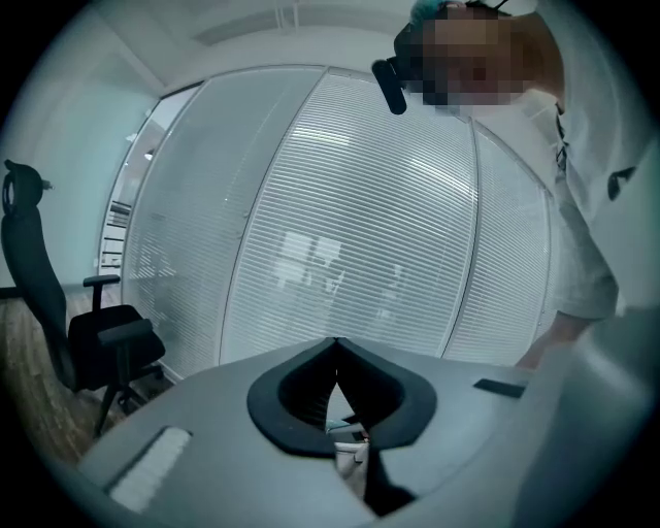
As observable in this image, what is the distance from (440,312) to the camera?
0.651m

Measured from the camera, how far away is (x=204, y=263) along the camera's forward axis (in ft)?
2.108

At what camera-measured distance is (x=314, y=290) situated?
2.150 feet

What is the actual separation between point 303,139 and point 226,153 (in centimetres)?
43.5

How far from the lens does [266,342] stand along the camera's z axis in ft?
2.125

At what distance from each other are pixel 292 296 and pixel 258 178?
1.889 ft

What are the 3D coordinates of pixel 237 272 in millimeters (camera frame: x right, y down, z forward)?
(-432, 45, 655)

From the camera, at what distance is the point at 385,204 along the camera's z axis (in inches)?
25.87

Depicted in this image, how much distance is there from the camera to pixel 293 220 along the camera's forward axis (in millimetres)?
658

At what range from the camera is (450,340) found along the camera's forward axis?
0.646 metres

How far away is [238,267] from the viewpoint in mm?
654

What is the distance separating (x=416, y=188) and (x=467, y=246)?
410 millimetres

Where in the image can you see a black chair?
(104, 345)

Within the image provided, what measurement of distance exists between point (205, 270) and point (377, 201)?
0.884 metres

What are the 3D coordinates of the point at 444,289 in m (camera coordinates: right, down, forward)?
(0.554, 0.128, 0.653)
